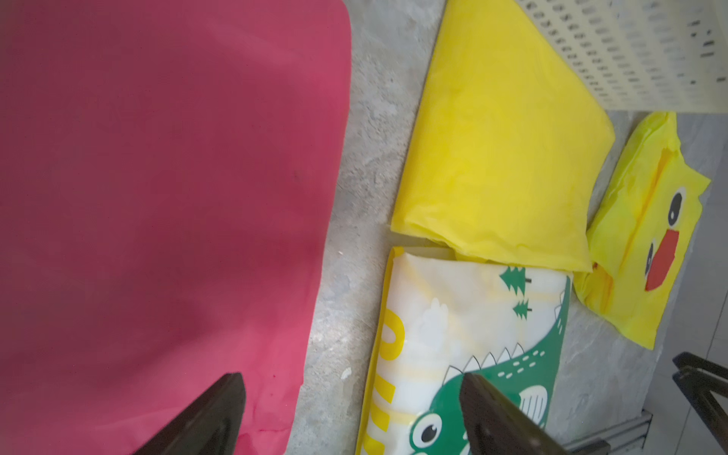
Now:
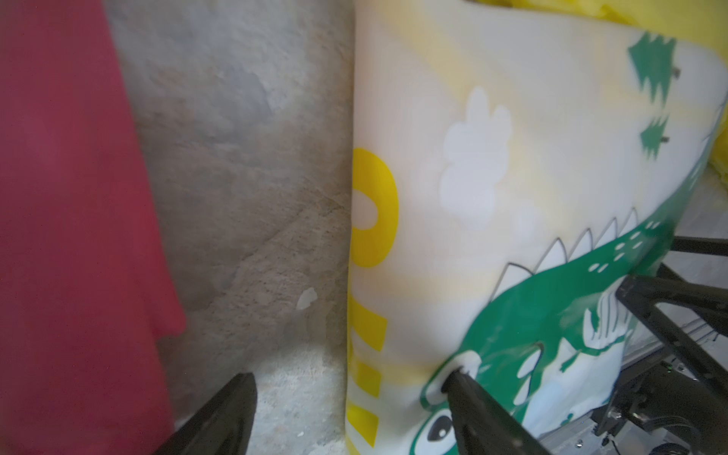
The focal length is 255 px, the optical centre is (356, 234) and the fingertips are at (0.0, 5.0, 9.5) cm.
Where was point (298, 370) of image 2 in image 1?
[334, 415]
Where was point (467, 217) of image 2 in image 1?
[429, 347]
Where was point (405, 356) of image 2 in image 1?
[402, 407]
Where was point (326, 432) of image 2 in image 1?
out of view
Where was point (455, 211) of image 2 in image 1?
[424, 344]
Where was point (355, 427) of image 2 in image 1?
[368, 453]
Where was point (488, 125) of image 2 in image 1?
[439, 310]
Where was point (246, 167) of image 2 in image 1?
[335, 310]
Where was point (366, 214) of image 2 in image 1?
[390, 336]
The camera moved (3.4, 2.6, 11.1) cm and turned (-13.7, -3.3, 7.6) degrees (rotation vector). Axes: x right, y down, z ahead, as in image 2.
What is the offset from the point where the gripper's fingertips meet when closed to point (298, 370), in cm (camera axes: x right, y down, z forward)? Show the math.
Same point in image 1: (334, 415)
Lens distortion: small
Corrected for the turn = (334, 415) rotated by (13.7, 3.3, -7.6) degrees = (368, 336)
Shift in x = 368 - 298 = 70 px
Pixels from centre = 368 - 356 = 12 px
Depth = (focal length × move right - pixels from centre × move ahead) / shift = (255 × 3.4 - 12 × 11.1) / 70 = (867 - 133.2) / 70 = 733.8 / 70 = 10.5 cm
Right of the camera ≈ -2.4 cm
Down from the camera ≈ 5.2 cm
From the fingertips = (right, down, depth) - fingertips = (-2.4, 5.2, 10.5) - (0.0, 5.0, 9.5) = (-2.4, 0.2, 1.0) cm
If I closed now, would that point be between the fingertips? maybe
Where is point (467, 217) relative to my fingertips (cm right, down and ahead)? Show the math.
Same point in image 1: (429, 347)
Lens distortion: small, but non-square pixels can throw off triangulation
Depth by eye ≈ 8.0 cm
Right of the camera = (x - centre x) × depth / focal length = (467 - 356) × 8.0 / 255 = 3.5 cm
Down from the camera = (y - centre y) × depth / focal length = (217 - 234) × 8.0 / 255 = -0.5 cm
From the fingertips = (right, down, depth) - fingertips = (3.5, -0.5, 8.0) - (0.0, 5.0, 9.5) = (3.5, -5.5, -1.5) cm
If I closed now, would that point be between the fingertips? no
